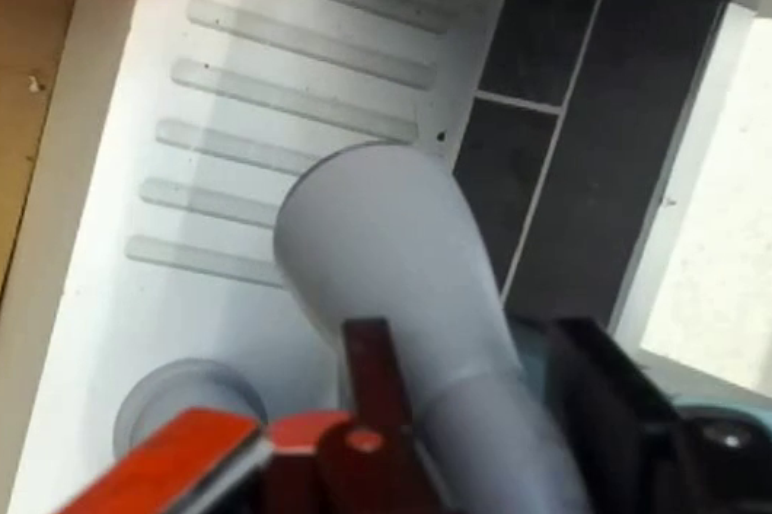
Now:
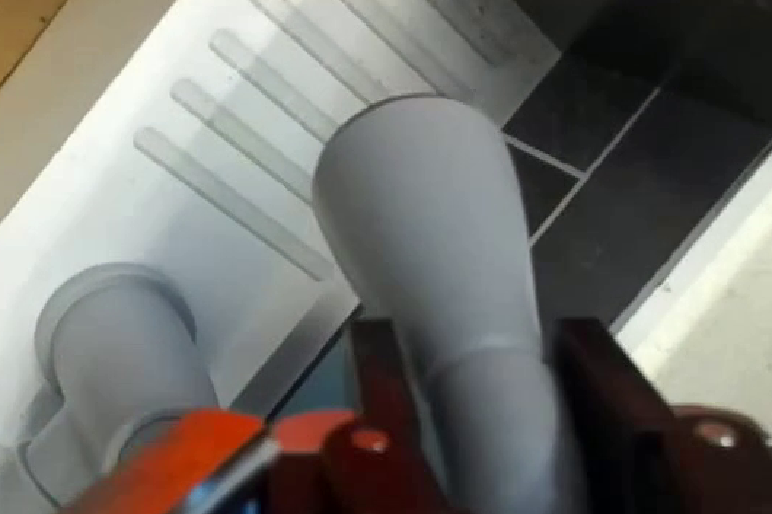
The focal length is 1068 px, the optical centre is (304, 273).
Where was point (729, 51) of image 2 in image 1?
out of view
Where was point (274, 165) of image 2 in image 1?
[265, 217]
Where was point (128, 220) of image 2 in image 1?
[153, 326]
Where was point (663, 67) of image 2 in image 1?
out of view
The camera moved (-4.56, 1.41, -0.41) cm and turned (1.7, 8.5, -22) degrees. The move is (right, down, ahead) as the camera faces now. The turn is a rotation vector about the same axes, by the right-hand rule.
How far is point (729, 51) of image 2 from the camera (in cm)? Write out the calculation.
Same point in image 1: out of view, so can't triangulate
Depth ≈ 25.9 cm
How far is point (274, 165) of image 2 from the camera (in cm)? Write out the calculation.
Same point in image 1: (265, 217)
Lens distortion: small
Corrected for the turn = (265, 217) rotated by (-1.7, -8.5, 22) degrees = (127, 206)
Disparity in x = 127 - 274 = -147 px
Pixels from centre = 127 - 304 = -177 px
Depth = (focal length * move right - pixels from centre * move ahead) / disparity = (1068 * (-4.56) - (-177) * (-0.41)) / (-147) = (-4870.08 - 72.57) / (-147) = -4942.65 / (-147) = 33.6 cm
